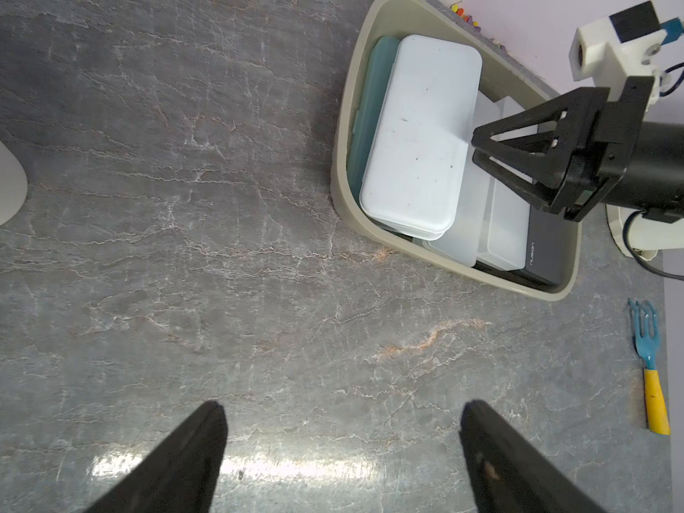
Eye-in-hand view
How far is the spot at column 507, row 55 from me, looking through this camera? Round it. 19 inches
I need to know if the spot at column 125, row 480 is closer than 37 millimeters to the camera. no
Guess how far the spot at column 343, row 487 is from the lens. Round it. 11 inches
